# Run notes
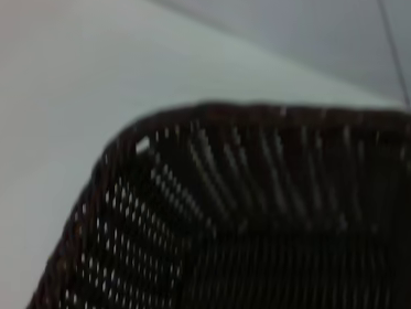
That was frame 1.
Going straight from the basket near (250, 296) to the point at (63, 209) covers 18 cm.
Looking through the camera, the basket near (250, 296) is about 40 cm away.
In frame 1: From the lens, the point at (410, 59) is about 40 cm away.
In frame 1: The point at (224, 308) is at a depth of 40 cm.
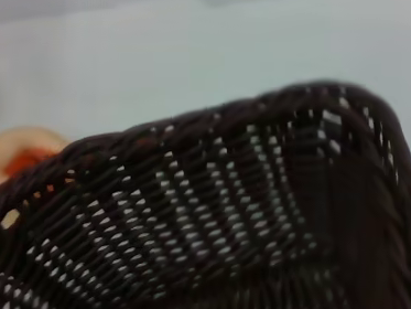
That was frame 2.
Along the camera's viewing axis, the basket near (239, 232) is 36 cm out.
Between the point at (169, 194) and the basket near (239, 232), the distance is 5 cm.
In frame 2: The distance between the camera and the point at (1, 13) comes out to 54 cm.
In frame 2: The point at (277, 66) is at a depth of 49 cm.
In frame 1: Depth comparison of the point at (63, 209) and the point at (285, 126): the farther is the point at (63, 209).
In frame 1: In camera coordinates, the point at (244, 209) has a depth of 43 cm.
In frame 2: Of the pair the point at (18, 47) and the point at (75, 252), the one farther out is the point at (18, 47).
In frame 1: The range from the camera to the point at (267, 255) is 41 cm.
